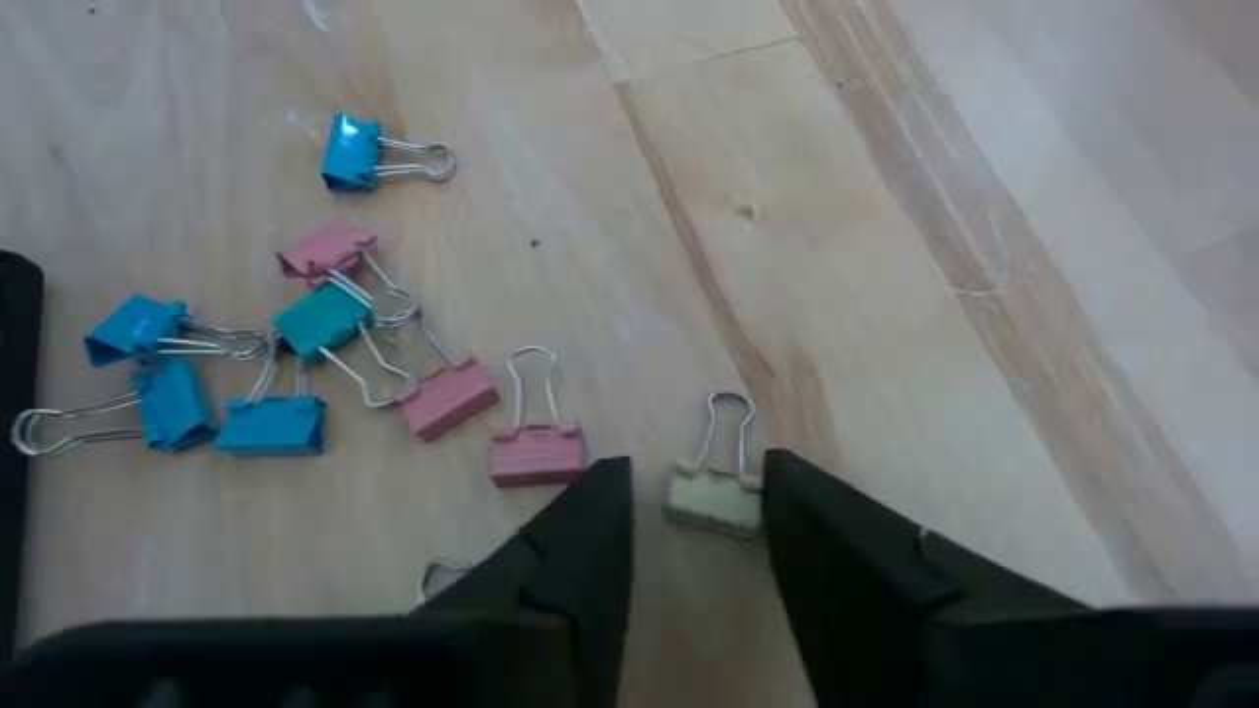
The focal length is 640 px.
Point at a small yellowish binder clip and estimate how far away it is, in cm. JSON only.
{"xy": [715, 494], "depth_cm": 11.0}
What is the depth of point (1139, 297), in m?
0.127
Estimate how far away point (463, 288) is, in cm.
12.1
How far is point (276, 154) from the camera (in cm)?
12.8
